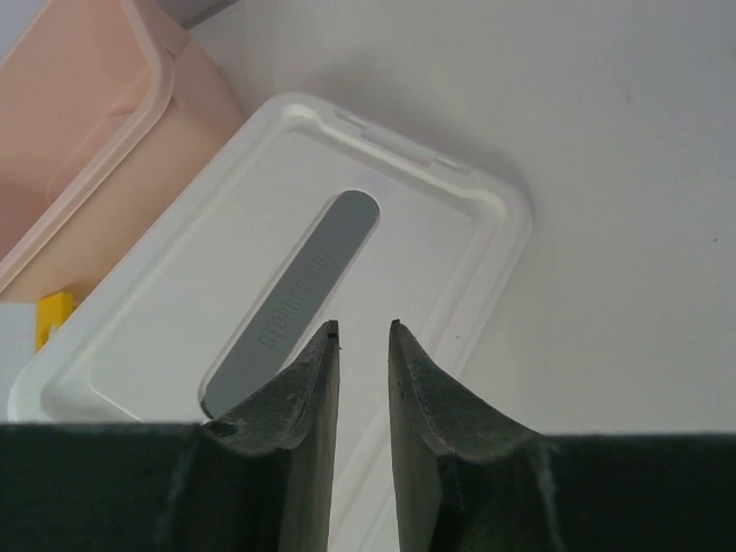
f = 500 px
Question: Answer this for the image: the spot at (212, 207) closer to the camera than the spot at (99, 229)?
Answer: Yes

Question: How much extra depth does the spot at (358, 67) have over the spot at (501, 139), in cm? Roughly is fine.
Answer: 7 centimetres

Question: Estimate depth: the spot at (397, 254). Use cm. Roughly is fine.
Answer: 33 centimetres

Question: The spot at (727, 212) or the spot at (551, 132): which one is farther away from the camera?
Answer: The spot at (551, 132)

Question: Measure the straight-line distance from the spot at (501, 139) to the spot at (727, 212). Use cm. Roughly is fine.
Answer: 15 centimetres

